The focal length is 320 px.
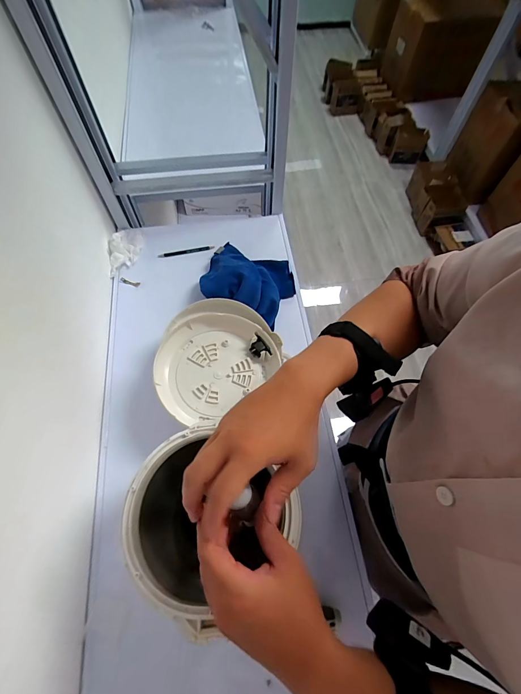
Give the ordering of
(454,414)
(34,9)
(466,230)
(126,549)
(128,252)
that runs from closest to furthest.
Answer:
(454,414) → (126,549) → (34,9) → (128,252) → (466,230)

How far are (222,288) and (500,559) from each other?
557mm

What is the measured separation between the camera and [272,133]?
746 millimetres

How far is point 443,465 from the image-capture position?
28.8 centimetres

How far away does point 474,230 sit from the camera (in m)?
2.120

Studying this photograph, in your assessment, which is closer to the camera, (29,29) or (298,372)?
(298,372)

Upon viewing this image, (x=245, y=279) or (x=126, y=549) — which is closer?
(x=126, y=549)

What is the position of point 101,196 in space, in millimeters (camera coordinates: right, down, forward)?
(-344, -326, 701)

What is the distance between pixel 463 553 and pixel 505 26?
8.369 feet

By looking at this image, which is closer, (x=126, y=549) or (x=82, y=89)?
(x=126, y=549)

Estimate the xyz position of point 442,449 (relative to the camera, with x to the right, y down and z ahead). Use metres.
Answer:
(0.163, 0.091, 0.291)

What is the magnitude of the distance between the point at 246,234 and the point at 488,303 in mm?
716

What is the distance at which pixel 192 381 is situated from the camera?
21.70 inches

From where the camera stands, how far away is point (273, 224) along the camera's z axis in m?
0.865

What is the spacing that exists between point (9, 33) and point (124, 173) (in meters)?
0.308

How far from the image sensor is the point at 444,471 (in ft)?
0.936

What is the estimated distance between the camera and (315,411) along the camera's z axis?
30.8 centimetres

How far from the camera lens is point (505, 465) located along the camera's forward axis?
23.4 cm

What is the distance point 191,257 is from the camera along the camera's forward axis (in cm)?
77.1

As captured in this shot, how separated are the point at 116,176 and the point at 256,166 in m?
0.322

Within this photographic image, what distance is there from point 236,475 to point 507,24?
8.500 feet

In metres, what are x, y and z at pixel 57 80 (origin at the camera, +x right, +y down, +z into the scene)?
(-0.339, -0.445, 0.541)

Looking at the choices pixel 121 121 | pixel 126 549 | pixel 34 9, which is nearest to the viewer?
pixel 126 549
